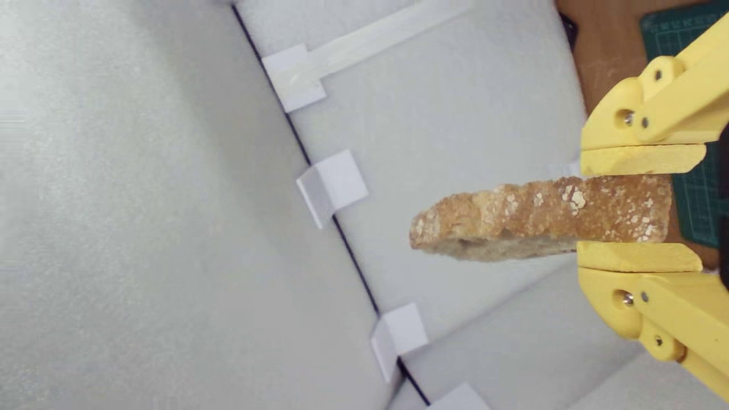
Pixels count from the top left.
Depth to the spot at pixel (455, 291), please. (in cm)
Close to 65.6 cm.
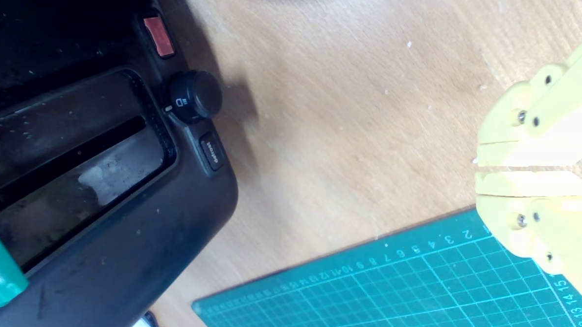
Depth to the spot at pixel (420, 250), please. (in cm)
Close to 28.6 cm.
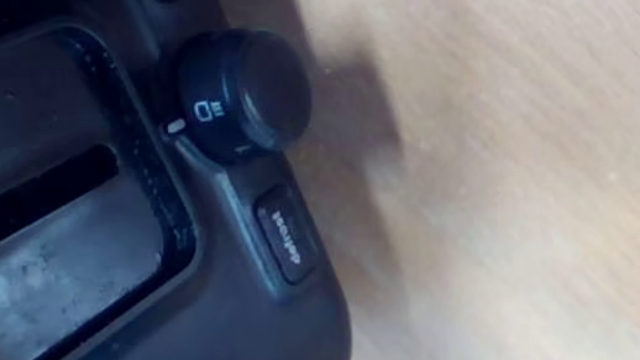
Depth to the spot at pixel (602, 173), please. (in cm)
Close to 25.8 cm.
